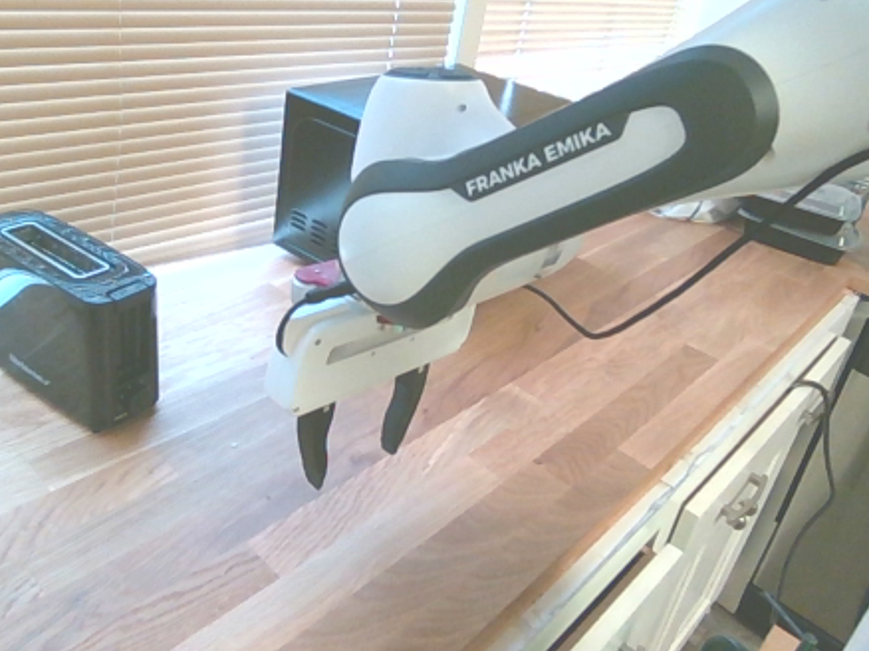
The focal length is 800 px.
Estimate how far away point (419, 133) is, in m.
0.532
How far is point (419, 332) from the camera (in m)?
0.650
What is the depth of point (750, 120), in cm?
33.8
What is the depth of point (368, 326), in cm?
59.7
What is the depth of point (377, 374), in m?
0.632
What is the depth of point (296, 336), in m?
0.562
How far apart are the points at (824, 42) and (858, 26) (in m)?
0.013
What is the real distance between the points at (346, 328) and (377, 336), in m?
0.044
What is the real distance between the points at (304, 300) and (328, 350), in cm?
4.4
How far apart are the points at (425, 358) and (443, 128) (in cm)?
22.3
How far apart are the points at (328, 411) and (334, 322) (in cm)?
8.9
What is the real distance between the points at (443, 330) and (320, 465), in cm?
14.9
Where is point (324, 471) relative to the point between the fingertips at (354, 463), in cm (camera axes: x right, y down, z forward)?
-2.1, -0.6, -4.6
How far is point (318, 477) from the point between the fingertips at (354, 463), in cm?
5.3
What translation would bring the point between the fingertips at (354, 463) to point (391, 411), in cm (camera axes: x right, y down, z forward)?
3.3, -4.2, 1.4
